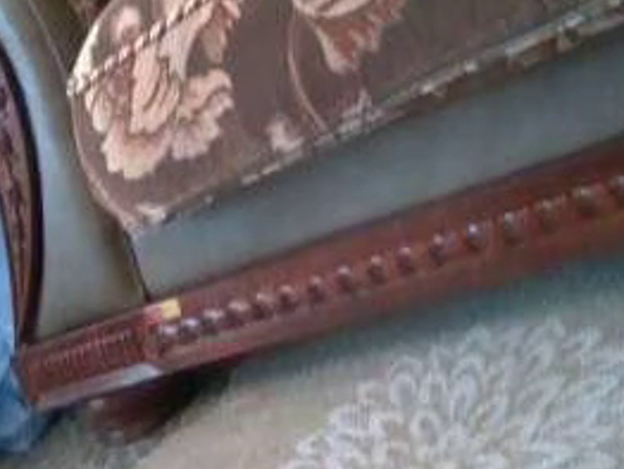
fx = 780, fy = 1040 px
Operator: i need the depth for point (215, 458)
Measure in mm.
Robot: ~1017 mm
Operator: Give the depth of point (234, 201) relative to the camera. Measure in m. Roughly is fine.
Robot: ~0.96 m
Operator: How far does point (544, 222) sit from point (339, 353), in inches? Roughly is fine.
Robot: ~14 in
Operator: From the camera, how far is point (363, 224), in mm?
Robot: ~927 mm
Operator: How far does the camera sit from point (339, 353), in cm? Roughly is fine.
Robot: ~109 cm
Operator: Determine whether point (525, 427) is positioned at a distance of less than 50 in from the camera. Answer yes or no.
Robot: yes
